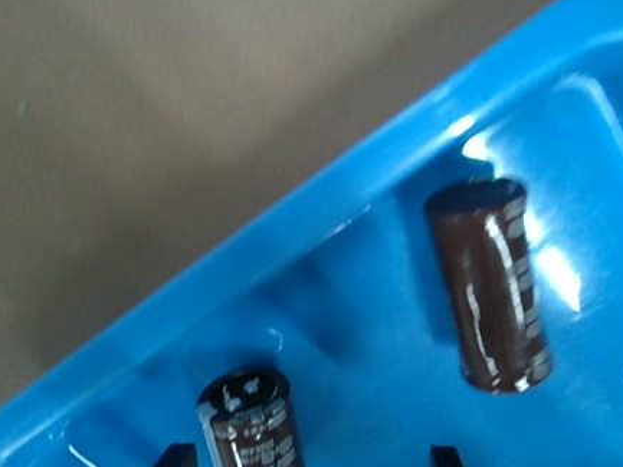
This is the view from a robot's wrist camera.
Query: Range to the surface at 521,361 in inches?
Result: ~6.3 inches
Query: the camera and the surface at 576,19 more than 9 inches apart?
Result: nope
Query: What distance separates the surface at 275,397 from the camera in inches?
Result: ~6.9 inches
Query: Give me the range from the camera to the surface at 392,227. Use inches.
Result: ~6.9 inches
Query: Please compute the straight-line distance between the surface at 275,397 and the surface at 330,104. Use inches.
Result: ~3.6 inches
Query: Depth estimate for the surface at 177,260, please. Use inches.
Result: ~7.1 inches
Query: how far away is the surface at 521,361 from the surface at 177,260
Use inches.
Result: ~4.4 inches
